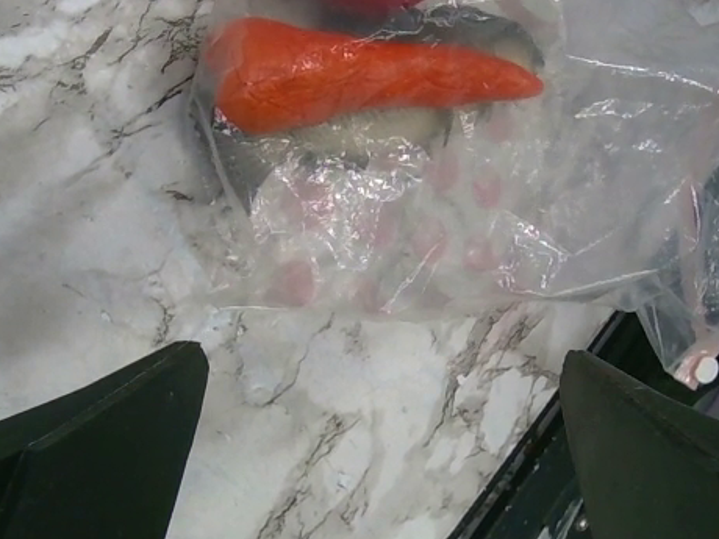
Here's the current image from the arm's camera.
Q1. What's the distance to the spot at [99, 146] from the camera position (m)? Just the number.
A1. 0.223

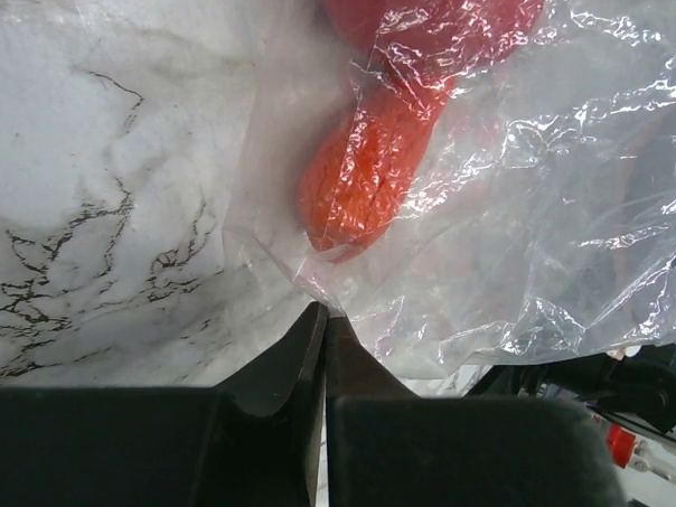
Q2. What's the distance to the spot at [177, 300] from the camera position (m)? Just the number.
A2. 0.143

